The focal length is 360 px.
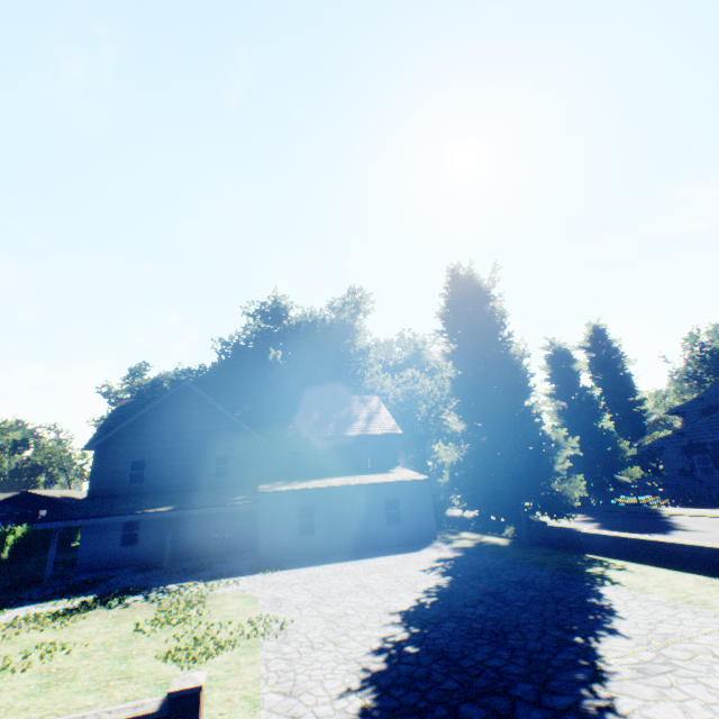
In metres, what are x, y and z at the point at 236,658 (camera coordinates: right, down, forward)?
(-2.71, 6.58, 7.91)

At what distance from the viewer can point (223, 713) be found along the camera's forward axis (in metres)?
5.95

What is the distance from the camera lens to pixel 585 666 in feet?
21.1

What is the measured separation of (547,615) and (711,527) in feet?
52.4

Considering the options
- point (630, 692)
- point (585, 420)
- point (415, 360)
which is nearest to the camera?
point (630, 692)

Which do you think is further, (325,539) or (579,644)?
(325,539)

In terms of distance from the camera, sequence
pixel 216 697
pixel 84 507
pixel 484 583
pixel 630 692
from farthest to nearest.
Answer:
1. pixel 84 507
2. pixel 484 583
3. pixel 216 697
4. pixel 630 692

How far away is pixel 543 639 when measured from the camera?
25.0 ft

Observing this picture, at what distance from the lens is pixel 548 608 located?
9.30 metres

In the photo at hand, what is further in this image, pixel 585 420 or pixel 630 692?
pixel 585 420

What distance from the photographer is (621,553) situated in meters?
13.8

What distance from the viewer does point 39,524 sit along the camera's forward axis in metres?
16.8

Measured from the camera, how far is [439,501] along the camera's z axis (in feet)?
88.5

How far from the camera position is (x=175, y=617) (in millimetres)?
10969

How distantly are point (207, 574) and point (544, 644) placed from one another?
1494 centimetres

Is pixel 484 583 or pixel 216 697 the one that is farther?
pixel 484 583

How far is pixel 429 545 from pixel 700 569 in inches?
443

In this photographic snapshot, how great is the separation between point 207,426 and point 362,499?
38.9ft

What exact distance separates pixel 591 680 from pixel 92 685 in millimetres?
9408

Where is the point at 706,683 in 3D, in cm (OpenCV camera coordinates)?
(540, 505, 560)

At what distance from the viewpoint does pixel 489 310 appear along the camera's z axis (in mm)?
20438

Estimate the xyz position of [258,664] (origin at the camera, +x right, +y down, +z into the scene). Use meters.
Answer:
(-2.12, 6.42, 7.56)

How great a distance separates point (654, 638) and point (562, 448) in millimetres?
10196
